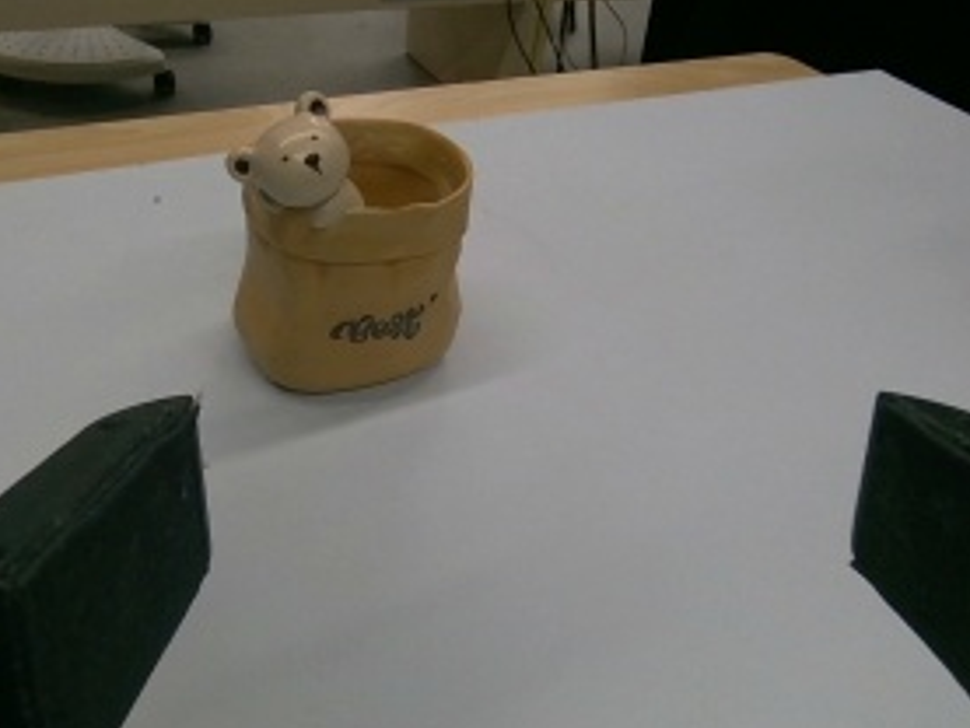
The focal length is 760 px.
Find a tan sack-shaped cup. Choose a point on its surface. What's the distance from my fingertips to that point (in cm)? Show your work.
Where the fingertips would meet: at (517, 435), depth ≈ 11.4 cm
Tan sack-shaped cup: at (355, 257), depth ≈ 24.2 cm
Forward = object depth − fingertip depth = 24.2 − 11.4 = 12.8 cm
Right of the fingertips ≈ -4.0 cm
Down from the fingertips ≈ -4.8 cm
Total distance = √(forward² + right² + down²) = √(12.8² + (-4.0)² + (-4.8)²) = 14.2 cm
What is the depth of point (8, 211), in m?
0.346
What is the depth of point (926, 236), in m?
0.432
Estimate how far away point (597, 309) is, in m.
0.344
